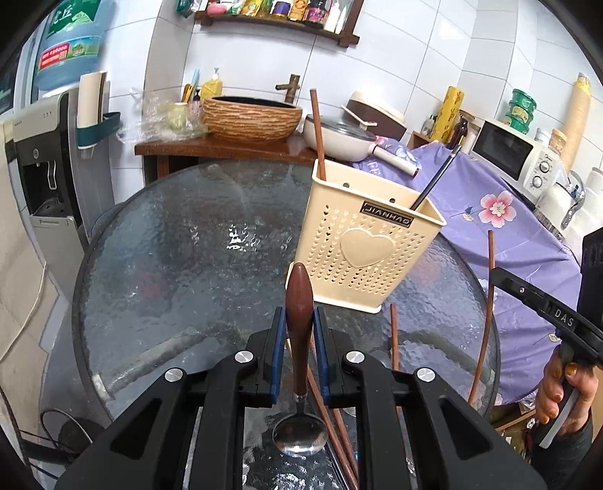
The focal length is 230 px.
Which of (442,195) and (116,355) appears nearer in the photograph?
(116,355)

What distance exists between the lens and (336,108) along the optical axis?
3.328 feet

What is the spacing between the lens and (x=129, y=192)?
741 mm

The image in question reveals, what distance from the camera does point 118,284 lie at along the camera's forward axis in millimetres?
229

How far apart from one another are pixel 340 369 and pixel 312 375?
0.544 feet

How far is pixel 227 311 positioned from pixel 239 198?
26.2cm

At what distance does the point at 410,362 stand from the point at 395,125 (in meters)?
1.001

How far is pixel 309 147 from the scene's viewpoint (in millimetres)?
854

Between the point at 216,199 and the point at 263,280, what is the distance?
0.721ft

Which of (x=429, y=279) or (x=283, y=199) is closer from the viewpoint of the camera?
(x=429, y=279)

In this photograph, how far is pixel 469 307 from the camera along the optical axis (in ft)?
1.177

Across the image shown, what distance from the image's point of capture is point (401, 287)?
35.6 centimetres

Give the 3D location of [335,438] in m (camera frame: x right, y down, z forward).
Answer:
(0.033, 0.172, 0.162)

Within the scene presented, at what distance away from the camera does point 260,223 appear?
0.398m

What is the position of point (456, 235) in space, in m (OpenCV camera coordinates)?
(0.532, -0.062, 0.659)

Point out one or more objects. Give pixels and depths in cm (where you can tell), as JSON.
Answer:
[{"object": "cream perforated utensil holder", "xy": [368, 241], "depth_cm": 22.3}, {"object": "round glass table", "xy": [181, 245]}, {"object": "purple flowered cloth", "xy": [509, 226]}, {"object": "metal spoon", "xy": [300, 437], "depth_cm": 9.9}, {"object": "woven-look basin", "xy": [253, 117], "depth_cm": 63.6}, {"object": "white lidded pan", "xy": [339, 138], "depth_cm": 70.8}]

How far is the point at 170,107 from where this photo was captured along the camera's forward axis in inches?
24.56
